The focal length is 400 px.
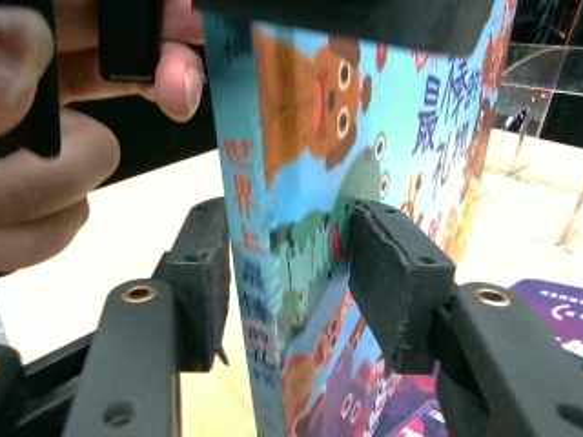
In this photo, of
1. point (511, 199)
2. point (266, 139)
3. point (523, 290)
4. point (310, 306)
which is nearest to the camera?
point (266, 139)

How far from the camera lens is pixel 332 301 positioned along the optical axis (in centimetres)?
9.9

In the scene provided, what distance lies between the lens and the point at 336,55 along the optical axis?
7.9 cm

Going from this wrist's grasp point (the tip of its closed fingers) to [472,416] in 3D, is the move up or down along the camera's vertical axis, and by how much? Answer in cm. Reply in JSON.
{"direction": "down", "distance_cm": 2.7}

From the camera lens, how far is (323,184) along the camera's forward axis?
0.08 metres

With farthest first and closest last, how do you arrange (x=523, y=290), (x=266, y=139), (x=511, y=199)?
1. (x=511, y=199)
2. (x=523, y=290)
3. (x=266, y=139)

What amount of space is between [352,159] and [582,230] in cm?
34.3

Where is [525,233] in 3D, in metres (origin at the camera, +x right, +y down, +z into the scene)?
(0.195, 0.013, 0.347)

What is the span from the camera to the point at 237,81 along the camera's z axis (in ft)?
0.21

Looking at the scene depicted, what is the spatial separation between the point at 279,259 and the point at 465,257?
28.6cm

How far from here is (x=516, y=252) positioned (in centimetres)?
33.0

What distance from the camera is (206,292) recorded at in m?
0.07

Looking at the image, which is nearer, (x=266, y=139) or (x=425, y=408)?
(x=266, y=139)

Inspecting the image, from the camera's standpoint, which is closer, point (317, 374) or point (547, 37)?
point (317, 374)

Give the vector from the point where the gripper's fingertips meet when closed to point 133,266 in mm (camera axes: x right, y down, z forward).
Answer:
(-130, 34, 205)

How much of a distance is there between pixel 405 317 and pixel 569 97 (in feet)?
7.04

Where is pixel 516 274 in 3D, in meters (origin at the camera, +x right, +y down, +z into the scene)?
(0.166, 0.041, 0.307)

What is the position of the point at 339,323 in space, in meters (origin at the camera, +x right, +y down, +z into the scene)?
(0.013, 0.029, 0.110)

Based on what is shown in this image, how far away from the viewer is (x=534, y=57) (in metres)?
0.41

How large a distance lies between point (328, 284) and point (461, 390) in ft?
0.11

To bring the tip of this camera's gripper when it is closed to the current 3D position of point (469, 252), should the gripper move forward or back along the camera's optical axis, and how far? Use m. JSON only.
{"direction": "forward", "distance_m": 0.218}

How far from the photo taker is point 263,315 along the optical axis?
3.11 inches

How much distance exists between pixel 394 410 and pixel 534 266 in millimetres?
186

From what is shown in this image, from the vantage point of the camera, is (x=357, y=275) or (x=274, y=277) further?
(x=357, y=275)

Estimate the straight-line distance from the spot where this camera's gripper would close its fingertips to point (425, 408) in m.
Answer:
0.13

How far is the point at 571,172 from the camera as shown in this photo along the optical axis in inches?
17.43
